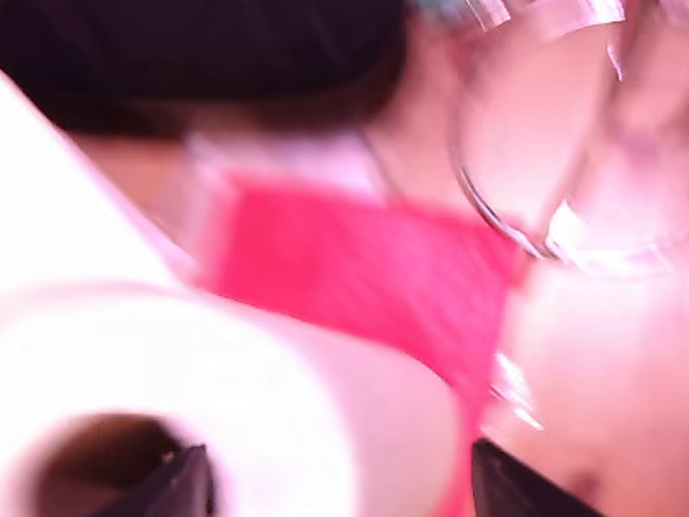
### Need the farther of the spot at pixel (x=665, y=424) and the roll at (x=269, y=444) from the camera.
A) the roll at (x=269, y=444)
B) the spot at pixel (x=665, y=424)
B)

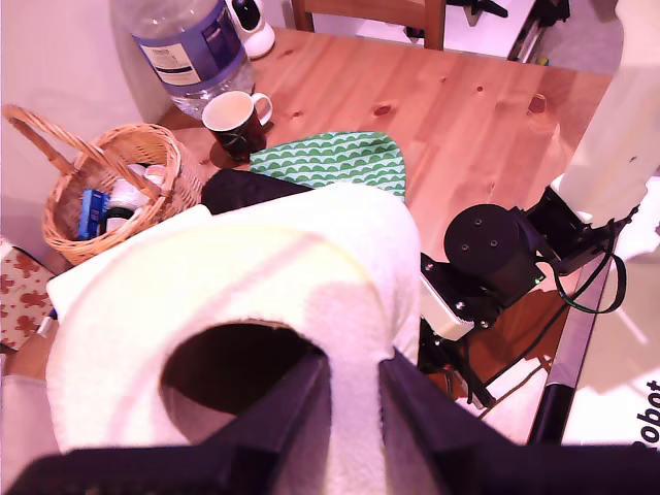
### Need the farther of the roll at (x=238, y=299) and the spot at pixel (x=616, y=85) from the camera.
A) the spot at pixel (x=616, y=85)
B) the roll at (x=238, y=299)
A)

